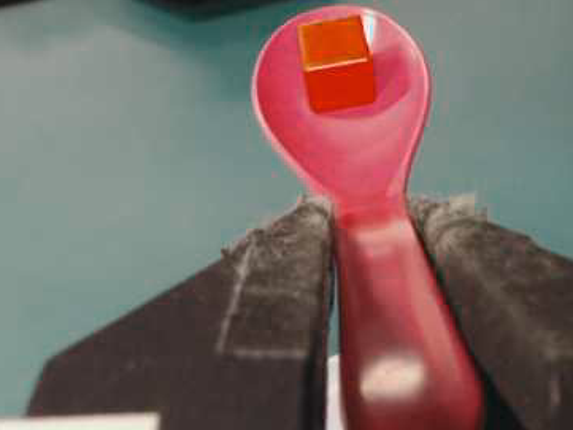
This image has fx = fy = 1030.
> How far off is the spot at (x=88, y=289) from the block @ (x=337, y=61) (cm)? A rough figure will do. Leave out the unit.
31
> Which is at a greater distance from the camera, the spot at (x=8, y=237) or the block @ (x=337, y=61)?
spot at (x=8, y=237)
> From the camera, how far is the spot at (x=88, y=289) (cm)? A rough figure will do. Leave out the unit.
46
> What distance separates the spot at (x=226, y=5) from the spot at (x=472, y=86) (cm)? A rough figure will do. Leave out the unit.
16
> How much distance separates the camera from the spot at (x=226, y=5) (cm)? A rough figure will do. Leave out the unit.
58
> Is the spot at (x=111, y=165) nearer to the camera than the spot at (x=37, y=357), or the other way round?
spot at (x=37, y=357)
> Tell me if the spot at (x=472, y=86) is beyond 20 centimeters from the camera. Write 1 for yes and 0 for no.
1
